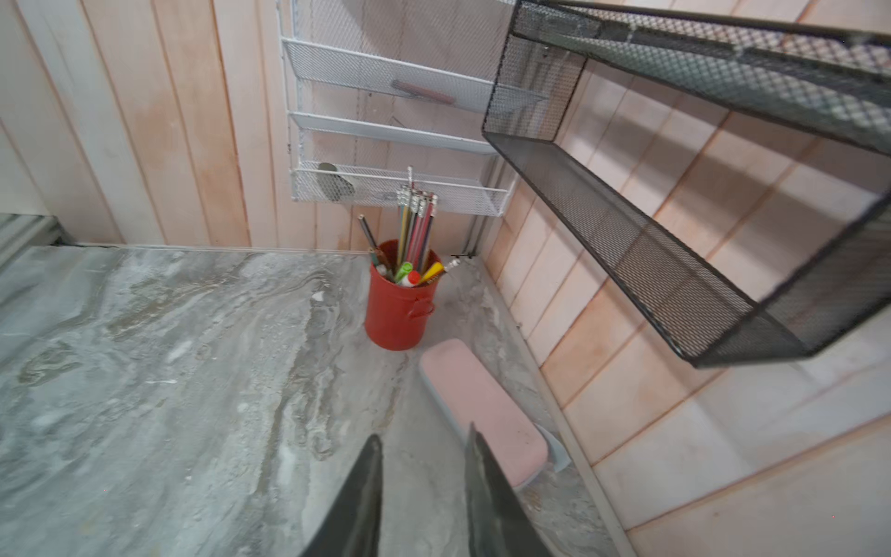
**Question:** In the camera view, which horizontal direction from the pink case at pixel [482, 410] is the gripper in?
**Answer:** left

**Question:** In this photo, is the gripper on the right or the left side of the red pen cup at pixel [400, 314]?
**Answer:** right

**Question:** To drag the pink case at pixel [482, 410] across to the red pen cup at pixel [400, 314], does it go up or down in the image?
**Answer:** up

